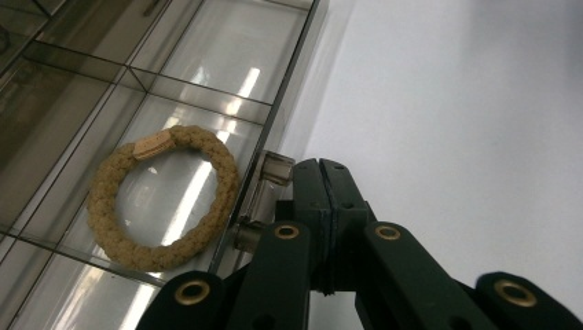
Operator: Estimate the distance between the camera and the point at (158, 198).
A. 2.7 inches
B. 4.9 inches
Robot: B.
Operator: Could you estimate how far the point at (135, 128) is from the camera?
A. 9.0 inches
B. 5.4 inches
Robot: B.
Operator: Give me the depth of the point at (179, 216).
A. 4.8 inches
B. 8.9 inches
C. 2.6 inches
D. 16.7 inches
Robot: A.
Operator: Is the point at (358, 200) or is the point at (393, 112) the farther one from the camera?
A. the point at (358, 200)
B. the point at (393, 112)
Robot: B.
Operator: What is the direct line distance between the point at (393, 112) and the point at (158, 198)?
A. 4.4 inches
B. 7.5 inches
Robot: A.
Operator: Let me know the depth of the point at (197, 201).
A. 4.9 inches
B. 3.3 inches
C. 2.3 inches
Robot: A.
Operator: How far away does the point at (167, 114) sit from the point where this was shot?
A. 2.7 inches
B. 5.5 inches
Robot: B.
